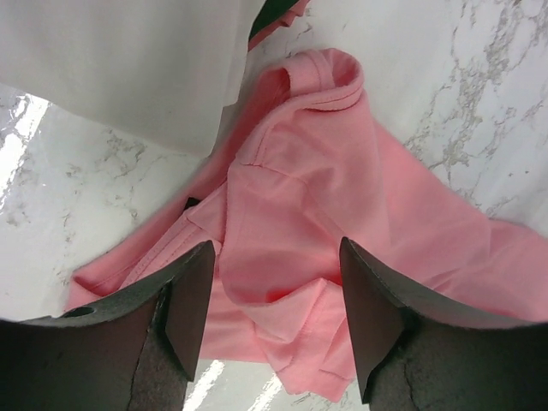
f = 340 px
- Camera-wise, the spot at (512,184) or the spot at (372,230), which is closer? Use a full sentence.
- Comparing the spot at (512,184) with the spot at (372,230), the nearer to the camera is the spot at (372,230).
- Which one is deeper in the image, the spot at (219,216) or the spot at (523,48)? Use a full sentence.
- When the spot at (523,48) and the spot at (219,216) are compared by camera distance, the farther is the spot at (523,48).
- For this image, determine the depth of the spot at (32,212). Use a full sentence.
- From where the picture was taken, the spot at (32,212) is about 0.154m away.
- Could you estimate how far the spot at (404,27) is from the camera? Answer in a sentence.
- The camera's distance to the spot at (404,27) comes out to 0.196m.
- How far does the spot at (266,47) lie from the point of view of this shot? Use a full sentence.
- Looking through the camera, the spot at (266,47) is about 0.169m away.
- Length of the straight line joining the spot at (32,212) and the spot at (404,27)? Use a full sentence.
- The distance from the spot at (32,212) to the spot at (404,27) is 0.222m.
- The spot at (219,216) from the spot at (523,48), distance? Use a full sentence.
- The vector from the spot at (219,216) to the spot at (523,48) has a length of 0.250m.
